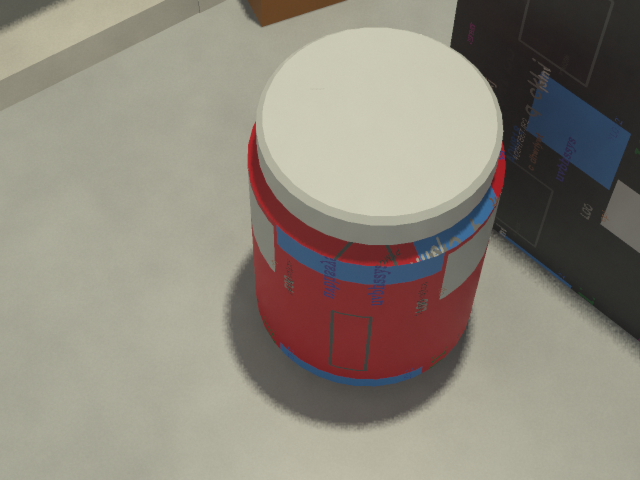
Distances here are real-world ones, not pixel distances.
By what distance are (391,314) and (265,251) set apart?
0.05m

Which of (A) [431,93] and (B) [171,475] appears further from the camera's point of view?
(B) [171,475]

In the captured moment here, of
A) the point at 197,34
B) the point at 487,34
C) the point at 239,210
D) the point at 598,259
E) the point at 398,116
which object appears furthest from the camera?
the point at 197,34

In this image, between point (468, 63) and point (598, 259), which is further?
point (598, 259)

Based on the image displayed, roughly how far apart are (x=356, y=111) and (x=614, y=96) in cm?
8.1

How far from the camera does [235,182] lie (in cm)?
49.5

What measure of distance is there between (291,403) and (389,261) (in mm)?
99

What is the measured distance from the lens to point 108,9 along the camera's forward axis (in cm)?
52.0

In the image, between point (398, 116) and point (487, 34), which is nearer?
point (398, 116)

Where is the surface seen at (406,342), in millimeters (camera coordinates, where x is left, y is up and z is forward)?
(-30, -35, 415)

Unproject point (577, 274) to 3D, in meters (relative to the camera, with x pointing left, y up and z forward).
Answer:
(-0.098, -0.013, 0.460)

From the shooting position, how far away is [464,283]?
0.40 metres

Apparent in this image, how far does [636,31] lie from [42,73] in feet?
0.86

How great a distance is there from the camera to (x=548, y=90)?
15.77 inches

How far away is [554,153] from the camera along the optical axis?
0.42 meters

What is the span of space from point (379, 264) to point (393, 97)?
5.3cm

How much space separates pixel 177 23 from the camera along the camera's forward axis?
53.9cm

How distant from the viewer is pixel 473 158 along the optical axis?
0.36 metres

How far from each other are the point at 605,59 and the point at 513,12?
1.41 inches

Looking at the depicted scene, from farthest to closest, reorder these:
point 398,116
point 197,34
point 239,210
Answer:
point 197,34 → point 239,210 → point 398,116

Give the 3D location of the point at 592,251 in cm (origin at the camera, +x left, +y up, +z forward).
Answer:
(-10.0, -0.4, 44.2)

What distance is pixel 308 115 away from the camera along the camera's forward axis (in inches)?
14.63

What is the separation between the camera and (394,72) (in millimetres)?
381
